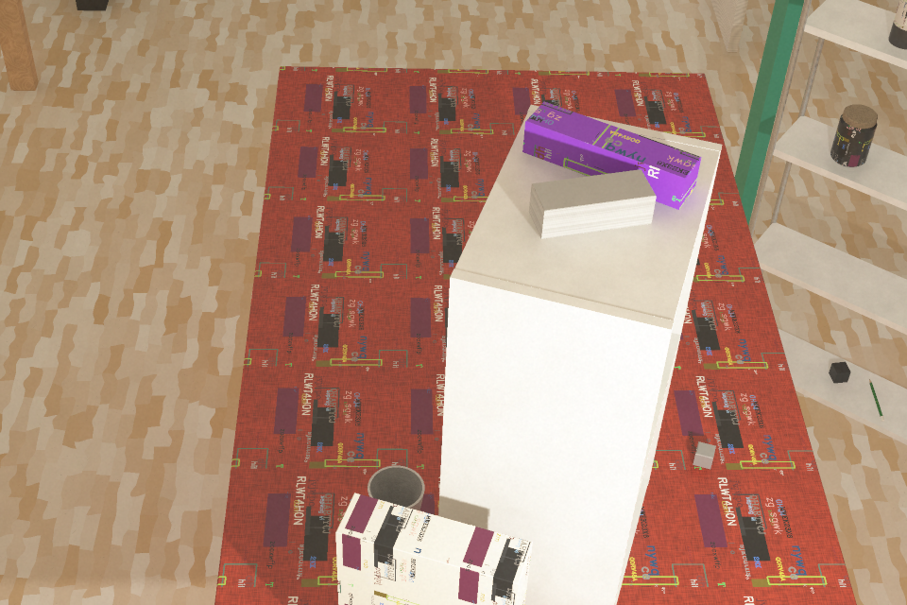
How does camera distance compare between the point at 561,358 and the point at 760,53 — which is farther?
the point at 760,53

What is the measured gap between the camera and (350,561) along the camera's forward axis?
1.43 metres

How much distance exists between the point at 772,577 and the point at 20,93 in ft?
9.80

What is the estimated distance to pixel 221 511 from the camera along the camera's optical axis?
9.468 ft

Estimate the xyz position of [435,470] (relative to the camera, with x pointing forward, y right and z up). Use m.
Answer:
(1.815, -0.025, -0.227)

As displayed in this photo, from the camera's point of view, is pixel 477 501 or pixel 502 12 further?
pixel 502 12

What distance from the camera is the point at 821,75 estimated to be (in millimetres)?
4202

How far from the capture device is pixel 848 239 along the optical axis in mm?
3625

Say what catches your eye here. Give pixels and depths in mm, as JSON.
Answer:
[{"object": "block", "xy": [591, 203], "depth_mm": 1295}]

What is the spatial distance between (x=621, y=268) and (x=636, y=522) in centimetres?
57.0

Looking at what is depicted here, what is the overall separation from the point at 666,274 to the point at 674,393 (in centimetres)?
68.4

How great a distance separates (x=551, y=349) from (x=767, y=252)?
1.91 m

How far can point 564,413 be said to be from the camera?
1341 mm

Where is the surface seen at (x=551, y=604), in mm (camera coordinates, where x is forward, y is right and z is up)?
(1562, 114, -352)

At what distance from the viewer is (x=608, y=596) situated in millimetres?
1518

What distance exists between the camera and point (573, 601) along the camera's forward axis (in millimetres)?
1546

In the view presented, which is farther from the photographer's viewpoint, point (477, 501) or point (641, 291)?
point (477, 501)

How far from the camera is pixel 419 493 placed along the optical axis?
1.70 metres
